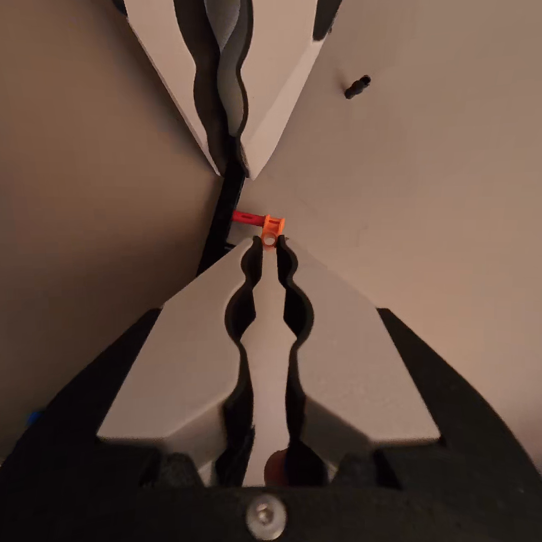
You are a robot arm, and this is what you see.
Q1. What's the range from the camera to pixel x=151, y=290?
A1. about 0.157 metres

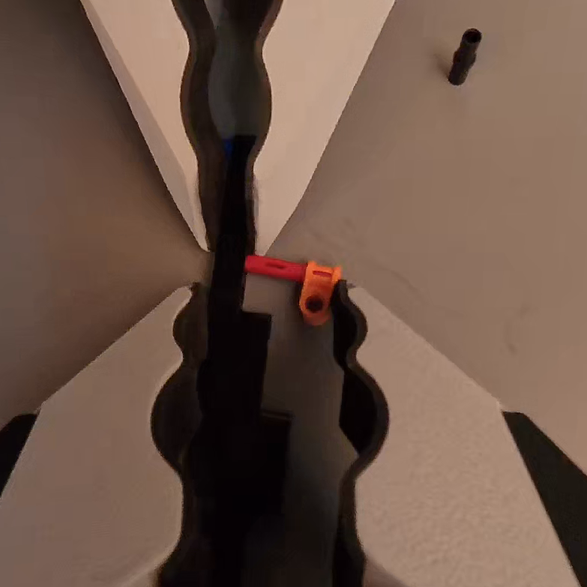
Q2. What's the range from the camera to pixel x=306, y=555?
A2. about 0.138 metres

